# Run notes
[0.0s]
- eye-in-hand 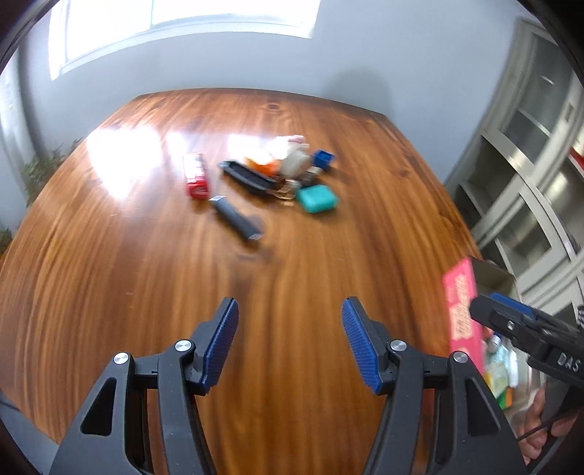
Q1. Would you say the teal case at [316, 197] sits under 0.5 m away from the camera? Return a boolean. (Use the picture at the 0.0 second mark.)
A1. True

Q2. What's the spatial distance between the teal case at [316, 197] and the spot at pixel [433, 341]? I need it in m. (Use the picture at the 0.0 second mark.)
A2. 0.261 m

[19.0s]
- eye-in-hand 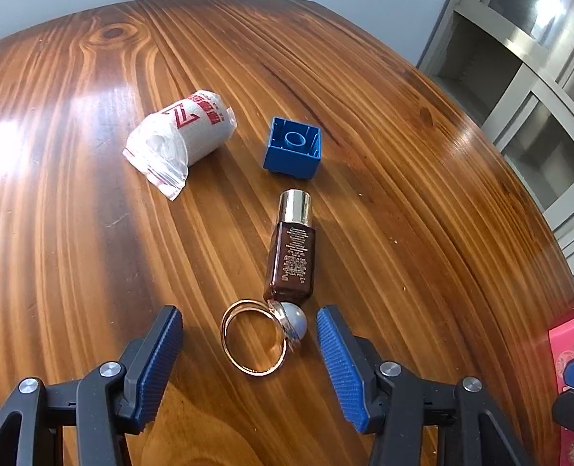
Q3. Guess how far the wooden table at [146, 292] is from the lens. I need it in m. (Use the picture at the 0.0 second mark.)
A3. 0.213 m

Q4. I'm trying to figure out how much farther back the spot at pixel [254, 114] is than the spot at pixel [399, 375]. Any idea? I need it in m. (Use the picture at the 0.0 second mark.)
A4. 0.448 m

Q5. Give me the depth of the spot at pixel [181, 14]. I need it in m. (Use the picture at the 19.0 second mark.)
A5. 0.322 m

